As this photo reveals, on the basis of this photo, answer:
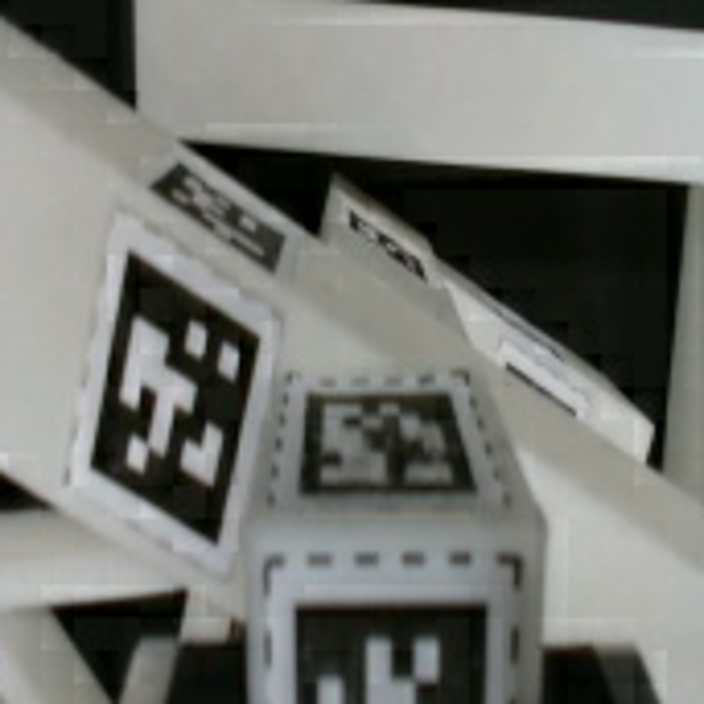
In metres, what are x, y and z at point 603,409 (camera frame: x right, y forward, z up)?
(0.064, 0.166, -0.008)

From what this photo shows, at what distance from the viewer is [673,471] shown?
19.2 cm

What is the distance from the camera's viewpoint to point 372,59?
15.2 cm

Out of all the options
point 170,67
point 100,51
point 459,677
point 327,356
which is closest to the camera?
point 459,677

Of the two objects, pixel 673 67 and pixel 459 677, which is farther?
pixel 673 67

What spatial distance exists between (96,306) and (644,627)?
0.094 metres

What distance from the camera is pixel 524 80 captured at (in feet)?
0.503

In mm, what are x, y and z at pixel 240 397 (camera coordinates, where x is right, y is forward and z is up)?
(-17, 100, -4)

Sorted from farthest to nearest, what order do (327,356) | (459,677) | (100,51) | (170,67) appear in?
(100,51) > (170,67) > (327,356) > (459,677)

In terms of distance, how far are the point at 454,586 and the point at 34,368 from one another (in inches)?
2.74

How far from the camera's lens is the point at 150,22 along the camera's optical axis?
0.151m

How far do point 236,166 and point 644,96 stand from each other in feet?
0.350

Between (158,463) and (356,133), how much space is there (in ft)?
0.240

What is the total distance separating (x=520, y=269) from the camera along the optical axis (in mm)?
191

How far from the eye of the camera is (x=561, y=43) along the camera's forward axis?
0.152 metres

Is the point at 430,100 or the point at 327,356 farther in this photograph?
the point at 430,100

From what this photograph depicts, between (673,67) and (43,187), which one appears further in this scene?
(673,67)

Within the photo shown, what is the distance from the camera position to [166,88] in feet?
0.504

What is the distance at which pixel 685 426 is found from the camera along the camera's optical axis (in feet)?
0.608

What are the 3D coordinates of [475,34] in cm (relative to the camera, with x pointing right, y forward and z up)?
(2.9, 15.2, 4.2)

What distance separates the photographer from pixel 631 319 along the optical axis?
0.193 metres

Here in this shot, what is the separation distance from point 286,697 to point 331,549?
1.0cm
